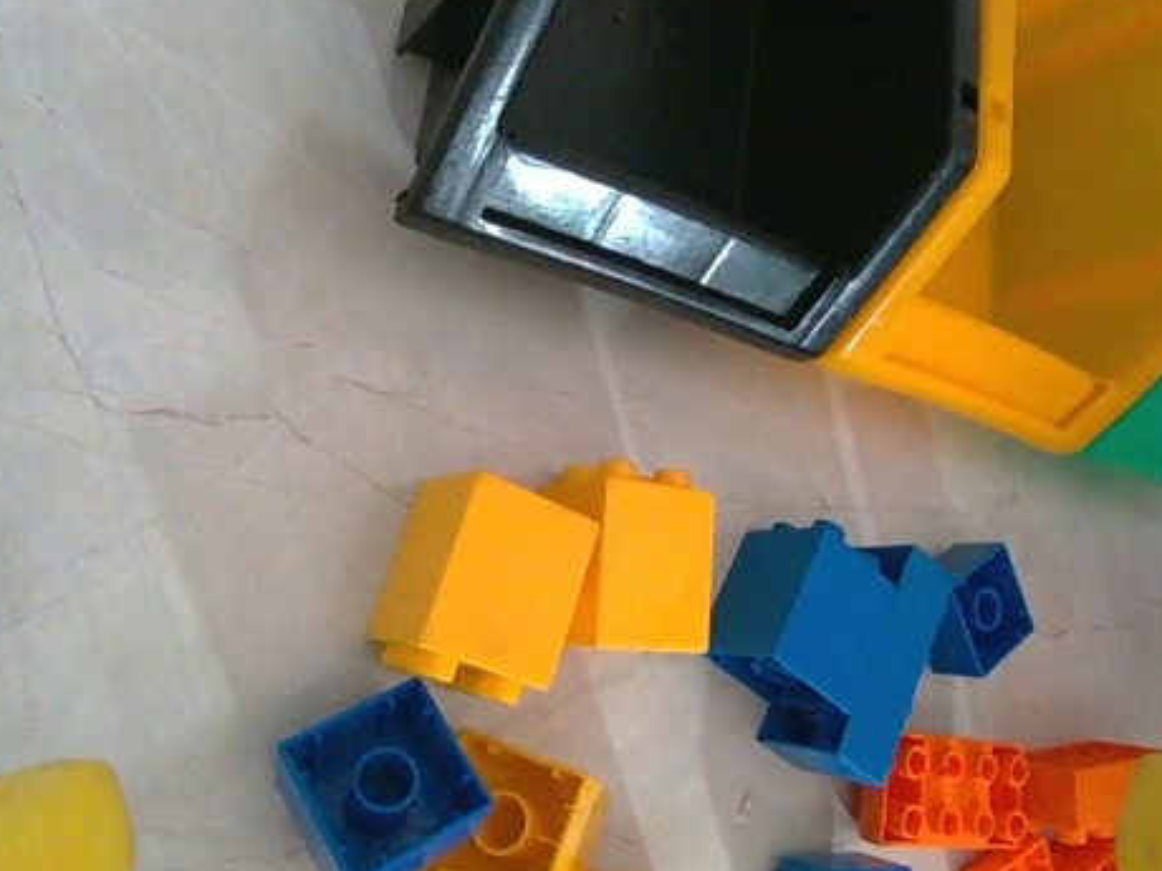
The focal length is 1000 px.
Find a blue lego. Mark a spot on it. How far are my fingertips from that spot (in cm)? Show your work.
Where the fingertips would meet: at (622, 810), depth ≈ 9.3 cm
Blue lego: at (380, 783), depth ≈ 20.0 cm
Forward = object depth − fingertip depth = 20.0 − 9.3 = 10.7 cm
Right of the fingertips ≈ -4.8 cm
Down from the fingertips ≈ 3.6 cm
Distance = √(forward² + right² + down²) = √(10.7² + (-4.8)² + 3.6²) = 12.3 cm
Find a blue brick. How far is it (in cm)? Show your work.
Pixel: (827, 634)
Edge pixels: (779, 754), (851, 546)
Apparent size = √((851 − 779)² + (754 − 546)²) = 220 px
Real size ≈ 6.0 cm
Depth = focal length × real size / apparent size = 1000 × 6.0 / 220 = 27.3 cm
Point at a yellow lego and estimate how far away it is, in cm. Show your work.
Pixel: (486, 576)
Edge pixels: (450, 686), (517, 484)
Apparent size = √((517 − 450)² + (686 − 484)²) = 213 px
Real size ≈ 4.3 cm
Depth = focal length × real size / apparent size = 1000 × 4.3 / 213 = 20.2 cm
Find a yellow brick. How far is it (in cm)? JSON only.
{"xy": [524, 862], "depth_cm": 21.2}
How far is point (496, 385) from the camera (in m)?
0.246
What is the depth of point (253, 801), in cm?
20.3
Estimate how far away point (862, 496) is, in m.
0.314
